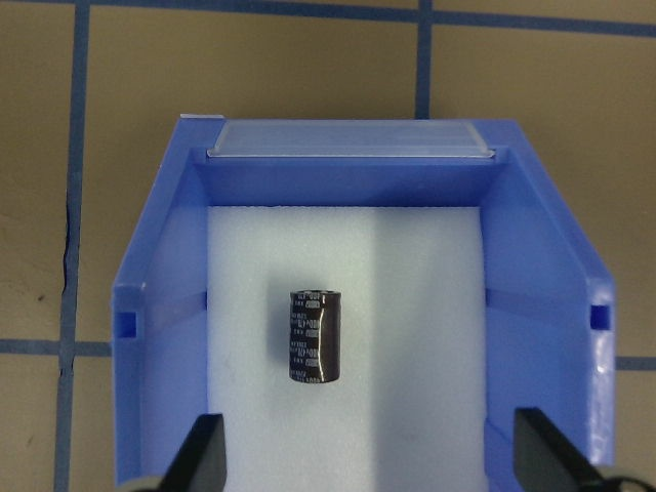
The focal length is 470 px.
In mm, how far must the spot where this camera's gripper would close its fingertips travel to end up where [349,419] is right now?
156

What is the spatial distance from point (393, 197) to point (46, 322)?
244mm

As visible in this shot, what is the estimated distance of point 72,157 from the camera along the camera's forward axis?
1.042 ft

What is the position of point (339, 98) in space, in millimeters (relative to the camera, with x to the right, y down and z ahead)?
(4, -99, 326)

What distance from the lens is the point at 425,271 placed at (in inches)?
12.27

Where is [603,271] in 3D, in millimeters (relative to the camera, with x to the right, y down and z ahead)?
(116, 12, 204)

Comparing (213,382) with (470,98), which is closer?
(213,382)

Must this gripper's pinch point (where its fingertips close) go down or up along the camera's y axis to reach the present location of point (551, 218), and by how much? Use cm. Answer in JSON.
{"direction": "up", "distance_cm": 7.2}

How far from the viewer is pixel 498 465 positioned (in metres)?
0.294

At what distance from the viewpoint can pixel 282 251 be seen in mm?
307

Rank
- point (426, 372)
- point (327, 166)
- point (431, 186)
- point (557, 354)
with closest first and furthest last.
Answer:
point (557, 354), point (327, 166), point (431, 186), point (426, 372)

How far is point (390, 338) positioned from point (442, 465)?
0.089 m

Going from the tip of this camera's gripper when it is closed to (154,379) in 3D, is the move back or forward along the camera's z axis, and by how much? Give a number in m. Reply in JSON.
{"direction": "forward", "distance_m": 0.041}

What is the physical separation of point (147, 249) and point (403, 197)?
0.162m

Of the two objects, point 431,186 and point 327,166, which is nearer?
point 327,166

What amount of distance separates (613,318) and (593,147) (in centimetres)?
17.8

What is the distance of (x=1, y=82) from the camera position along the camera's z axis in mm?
317

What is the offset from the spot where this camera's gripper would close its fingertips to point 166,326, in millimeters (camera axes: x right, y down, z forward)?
(-88, -21, 59)

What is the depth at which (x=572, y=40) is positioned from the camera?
335 millimetres

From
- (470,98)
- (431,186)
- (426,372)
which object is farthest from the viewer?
(470,98)

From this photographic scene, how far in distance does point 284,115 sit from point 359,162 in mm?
89

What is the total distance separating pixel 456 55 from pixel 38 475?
0.402 meters

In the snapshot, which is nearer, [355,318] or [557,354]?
[557,354]

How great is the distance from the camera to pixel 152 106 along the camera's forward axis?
1.051 ft

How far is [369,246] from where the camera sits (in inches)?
12.23

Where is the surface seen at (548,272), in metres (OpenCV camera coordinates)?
(0.105, 0.014, 0.232)

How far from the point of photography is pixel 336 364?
28.2 cm
